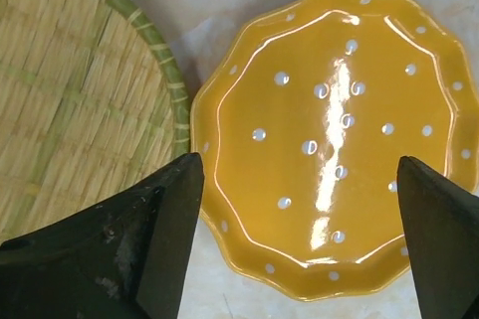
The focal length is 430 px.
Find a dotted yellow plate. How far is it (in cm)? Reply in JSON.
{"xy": [338, 92], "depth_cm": 26.8}
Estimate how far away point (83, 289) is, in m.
0.07
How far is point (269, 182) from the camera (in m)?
0.26
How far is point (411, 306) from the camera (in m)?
0.32
